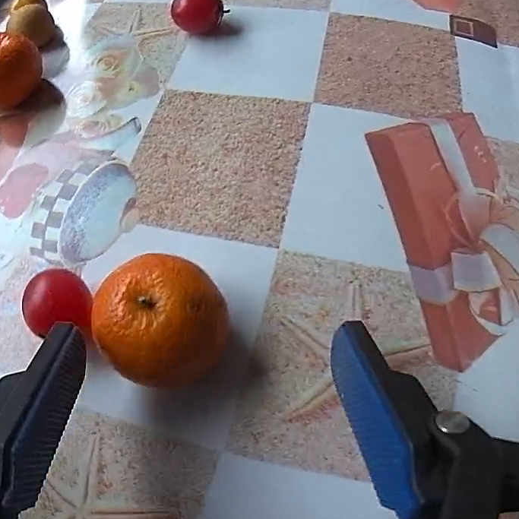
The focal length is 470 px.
### If the image were flipped top to bottom before planning, on which side, left or right, would the orange at [156, 312] appear?
left

### If you ran np.fliplr on the photo, which side would the orange at [156, 312] appear on, right or left?
right

### If the camera focused exactly on the red cherry tomato at [199, 11], would the orange at [156, 312] be blurred because it lies behind the focus or in front of the focus?
in front of the focus

